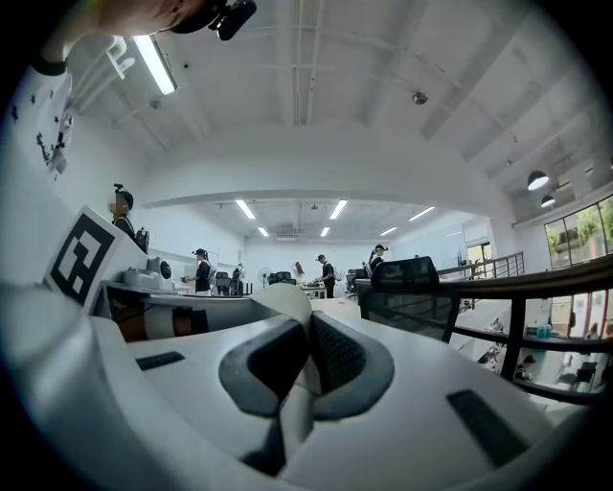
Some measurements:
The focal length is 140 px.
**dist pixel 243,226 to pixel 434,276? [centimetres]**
Roughly 572.7 centimetres

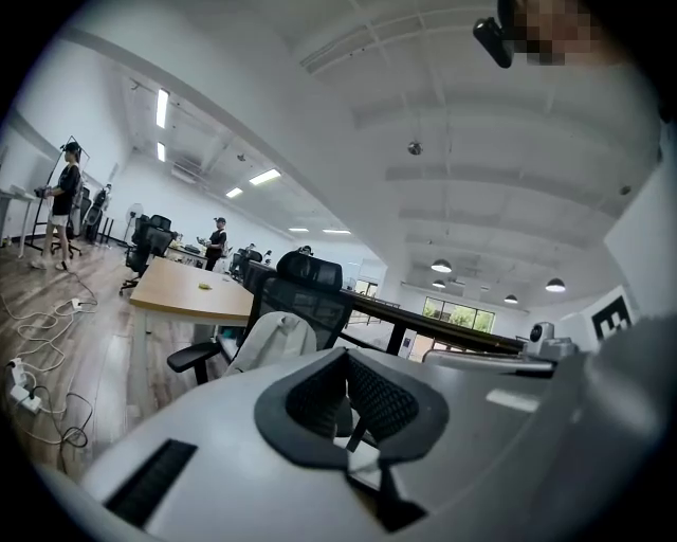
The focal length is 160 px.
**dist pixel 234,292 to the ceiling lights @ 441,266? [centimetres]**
Roughly 393.9 centimetres

